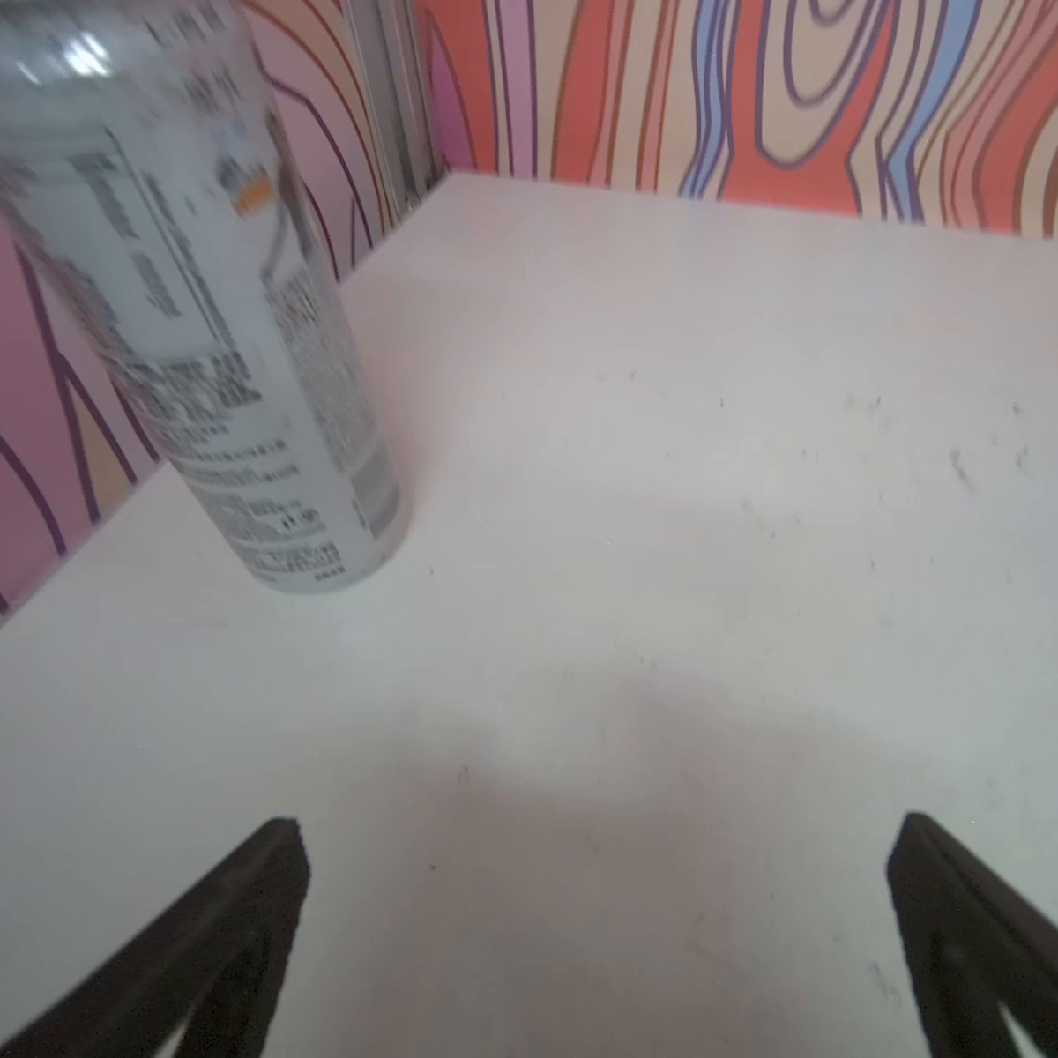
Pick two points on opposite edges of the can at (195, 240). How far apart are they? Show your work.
Actual size ≈ 5.3 cm
Edges: (78, 320), (295, 174)
Size in the image = √((295 − 78)² + (320 − 174)²) = 262 px
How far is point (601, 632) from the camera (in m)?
0.188
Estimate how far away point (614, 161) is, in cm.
42.2
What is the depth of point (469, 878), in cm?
14.5
